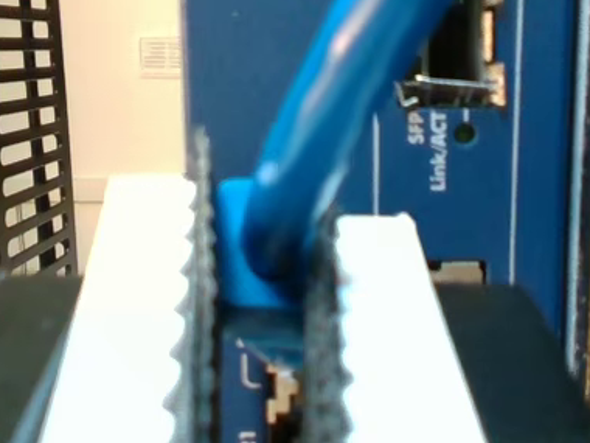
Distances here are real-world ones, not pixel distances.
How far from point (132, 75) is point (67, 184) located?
2101mm

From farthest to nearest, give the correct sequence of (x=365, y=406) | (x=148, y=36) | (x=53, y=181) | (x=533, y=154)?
1. (x=148, y=36)
2. (x=53, y=181)
3. (x=533, y=154)
4. (x=365, y=406)

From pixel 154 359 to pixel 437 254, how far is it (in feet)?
0.15

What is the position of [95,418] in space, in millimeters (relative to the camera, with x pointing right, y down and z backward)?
(-16, 15, -74)

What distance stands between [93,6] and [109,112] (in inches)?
11.31

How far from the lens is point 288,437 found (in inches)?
4.91

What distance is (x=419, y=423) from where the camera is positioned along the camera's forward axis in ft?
0.24

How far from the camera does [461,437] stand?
7.3 centimetres

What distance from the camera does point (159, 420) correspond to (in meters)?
0.07

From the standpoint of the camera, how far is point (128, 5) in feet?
8.45

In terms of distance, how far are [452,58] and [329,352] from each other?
44mm

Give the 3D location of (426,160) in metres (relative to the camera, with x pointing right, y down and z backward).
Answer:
(0.016, -0.007, -0.113)

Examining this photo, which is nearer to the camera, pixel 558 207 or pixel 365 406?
pixel 365 406

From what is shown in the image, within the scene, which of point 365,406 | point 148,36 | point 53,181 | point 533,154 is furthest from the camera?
point 148,36

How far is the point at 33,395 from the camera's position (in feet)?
0.25

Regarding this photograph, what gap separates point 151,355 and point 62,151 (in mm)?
475

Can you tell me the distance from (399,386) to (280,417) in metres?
0.05

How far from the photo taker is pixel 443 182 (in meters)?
0.11

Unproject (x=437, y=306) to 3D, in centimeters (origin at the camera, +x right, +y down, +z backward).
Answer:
(1.4, 0.8, -9.1)

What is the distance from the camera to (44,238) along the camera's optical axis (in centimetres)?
50.9

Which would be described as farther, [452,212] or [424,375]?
[452,212]

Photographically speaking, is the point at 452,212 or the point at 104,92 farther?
the point at 104,92

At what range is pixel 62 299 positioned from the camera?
0.09 m
